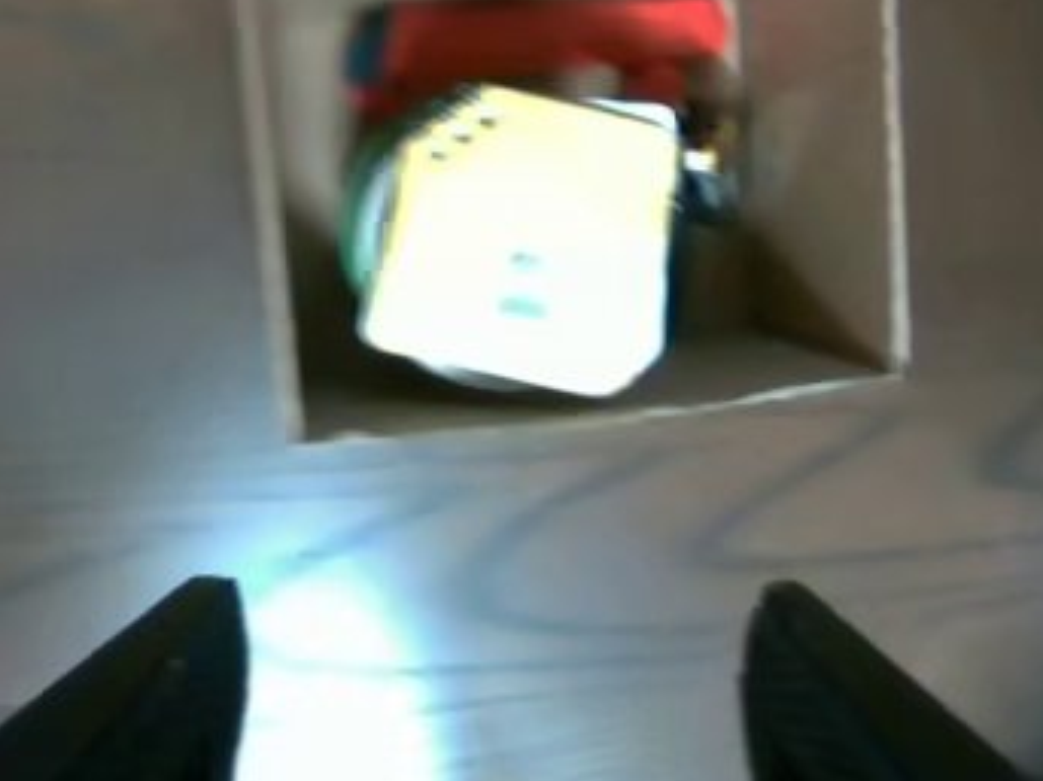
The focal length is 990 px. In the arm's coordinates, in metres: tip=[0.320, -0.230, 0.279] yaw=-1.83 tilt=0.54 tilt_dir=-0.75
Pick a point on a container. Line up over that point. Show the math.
Container: pixel (849, 162)
Going straight down, the gripper lands at: (277, 380)
Error right in the picture ≈ 0.173 m
Error up in the picture ≈ 0.077 m
Picture right, in the arm's axes = (cos(yaw), sin(yaw)) = (cos(-1.83), sin(-1.83)) = (-0.256, -0.967)
Picture up, in the arm's axes = (-sin(yaw), cos(yaw)) = (0.967, -0.256)
Move = error right * picture right + error up * picture up = 0.173 * (-0.256, -0.967) + 0.077 * (0.967, -0.256) = (0.030, -0.187) m
Target = tip + move = (0.320, -0.230) + (0.030, -0.187) = (0.350, -0.417) m
Distance to move = sqrt(0.030^2 + (-0.187)^2) = 0.189 m
Lined up to begin with (within 0.02 m)? 0.189 >= 0.02, so no
